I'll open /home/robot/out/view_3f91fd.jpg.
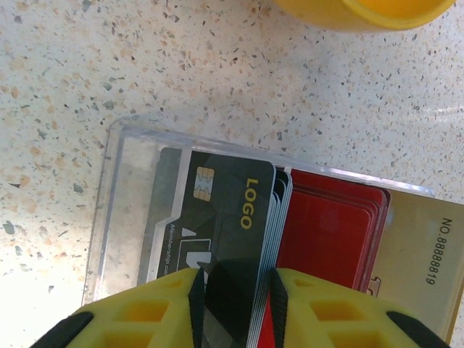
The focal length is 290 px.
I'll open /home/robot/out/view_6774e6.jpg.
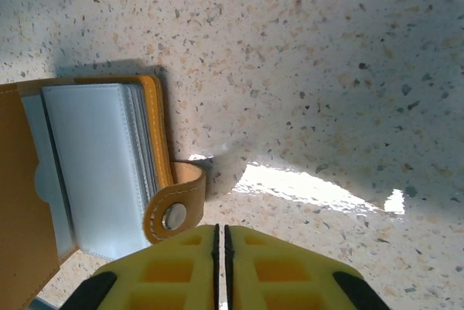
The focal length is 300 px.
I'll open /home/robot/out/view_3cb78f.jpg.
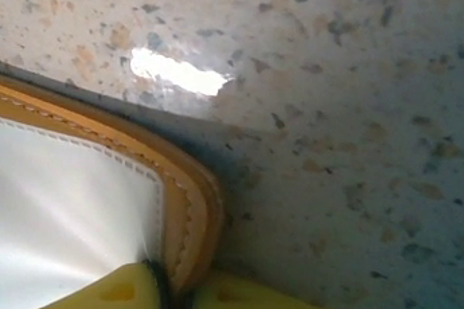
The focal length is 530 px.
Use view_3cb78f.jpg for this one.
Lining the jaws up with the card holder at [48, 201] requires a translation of 0.023 meters to the left and 0.014 meters up.
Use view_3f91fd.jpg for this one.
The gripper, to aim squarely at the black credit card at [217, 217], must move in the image up.
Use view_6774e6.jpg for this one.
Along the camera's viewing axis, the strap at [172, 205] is 0.107 meters out.
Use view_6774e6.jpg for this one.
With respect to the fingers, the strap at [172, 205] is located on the left.
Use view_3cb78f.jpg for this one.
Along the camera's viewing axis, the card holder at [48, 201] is 0.094 meters out.
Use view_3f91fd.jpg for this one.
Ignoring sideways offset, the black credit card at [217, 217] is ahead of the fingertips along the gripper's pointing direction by 0.009 meters.
